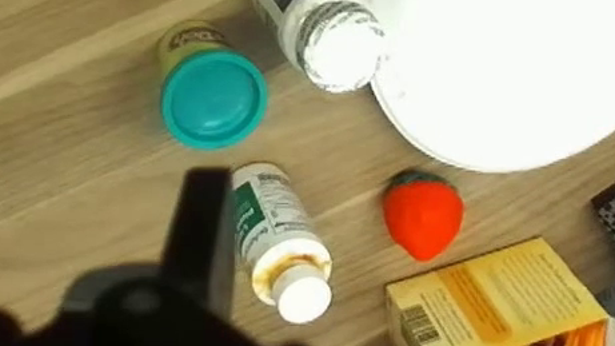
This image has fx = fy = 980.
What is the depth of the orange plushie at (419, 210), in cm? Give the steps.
Actual span ≈ 4.8 cm
Opposite edges: (387, 184), (453, 238)
Apparent span = √((453 - 387)² + (238 - 184)²) = 85 px
Depth = focal length × actual span / apparent span = 980 × 4.8 / 85 = 55.3 cm
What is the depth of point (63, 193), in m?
0.515
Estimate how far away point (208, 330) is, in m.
0.109
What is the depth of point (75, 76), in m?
0.488
